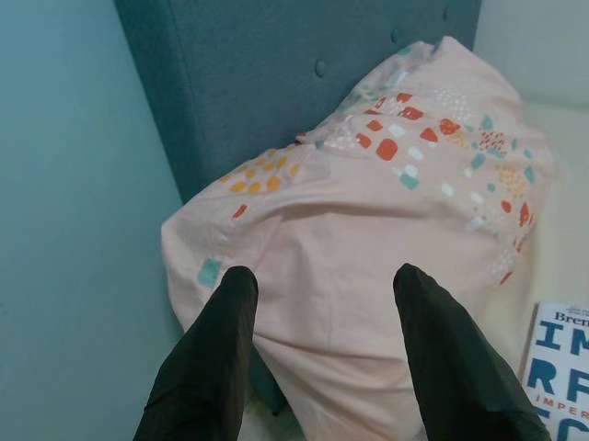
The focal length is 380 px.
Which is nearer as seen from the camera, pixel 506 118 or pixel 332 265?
pixel 332 265

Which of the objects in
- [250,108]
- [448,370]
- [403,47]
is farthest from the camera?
[403,47]

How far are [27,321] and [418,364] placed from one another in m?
0.487

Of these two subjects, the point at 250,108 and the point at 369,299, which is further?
the point at 250,108

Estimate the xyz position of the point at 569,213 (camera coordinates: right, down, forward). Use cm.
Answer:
(46.4, -1.3, 63.8)

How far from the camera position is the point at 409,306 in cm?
9.6

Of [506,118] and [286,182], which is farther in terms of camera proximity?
[506,118]

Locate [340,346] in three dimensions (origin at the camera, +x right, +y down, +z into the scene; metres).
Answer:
(0.044, 0.127, 0.380)

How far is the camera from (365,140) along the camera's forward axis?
47.2 cm

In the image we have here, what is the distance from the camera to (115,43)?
1.305 feet

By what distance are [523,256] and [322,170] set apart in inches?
15.30

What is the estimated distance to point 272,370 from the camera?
46.1 cm

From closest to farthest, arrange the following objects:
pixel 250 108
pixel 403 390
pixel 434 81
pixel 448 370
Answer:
pixel 448 370 → pixel 403 390 → pixel 250 108 → pixel 434 81

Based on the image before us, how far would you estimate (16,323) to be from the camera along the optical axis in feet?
1.377

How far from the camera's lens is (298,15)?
470 mm

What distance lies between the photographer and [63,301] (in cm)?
45.4

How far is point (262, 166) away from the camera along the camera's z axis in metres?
0.436

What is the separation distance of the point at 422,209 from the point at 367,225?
0.227 feet

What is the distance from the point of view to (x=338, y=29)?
1.775 ft

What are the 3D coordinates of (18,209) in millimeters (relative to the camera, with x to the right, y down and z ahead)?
(-285, -13, 381)

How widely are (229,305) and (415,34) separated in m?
0.789

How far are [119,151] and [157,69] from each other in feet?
0.356

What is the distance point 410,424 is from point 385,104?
41.1 centimetres
